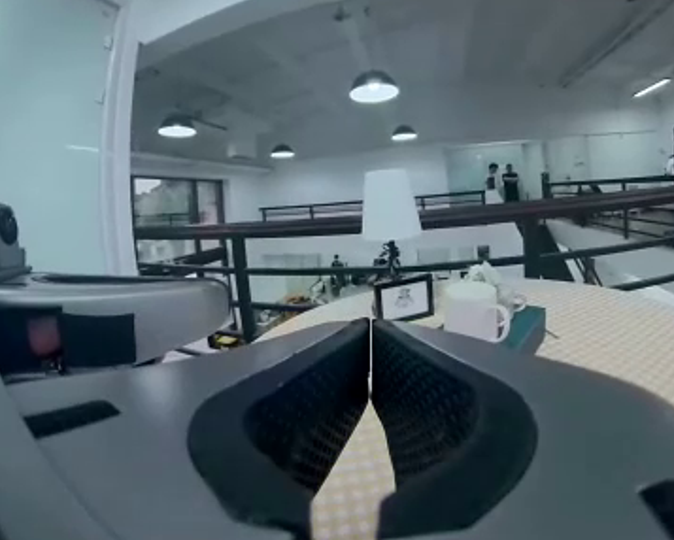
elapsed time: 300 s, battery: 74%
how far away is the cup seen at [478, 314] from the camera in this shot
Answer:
0.411 m
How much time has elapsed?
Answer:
300 seconds
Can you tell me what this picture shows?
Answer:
A gripper with dark textured fingers reaches toward a table with a checked cover holding a lamp, a framed picture and a white mug, beside a railing in a large bright hall.
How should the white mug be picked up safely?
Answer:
Grip it gently by its handle or sides and keep it upright.
